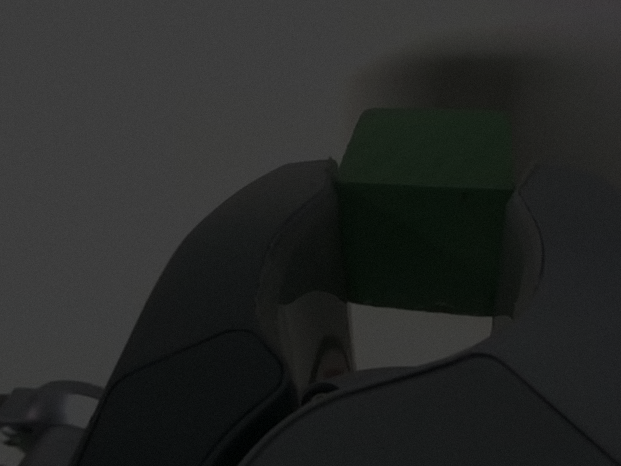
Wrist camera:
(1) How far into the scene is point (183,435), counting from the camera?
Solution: ~0.065 meters
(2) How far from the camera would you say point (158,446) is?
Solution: ~0.064 meters
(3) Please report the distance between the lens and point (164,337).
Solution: ~0.078 meters
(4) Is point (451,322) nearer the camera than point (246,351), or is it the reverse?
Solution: Point (246,351)
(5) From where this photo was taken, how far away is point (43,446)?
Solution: ~0.392 meters
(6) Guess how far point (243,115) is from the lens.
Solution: ~0.237 meters
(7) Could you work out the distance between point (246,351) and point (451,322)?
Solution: ~0.241 meters
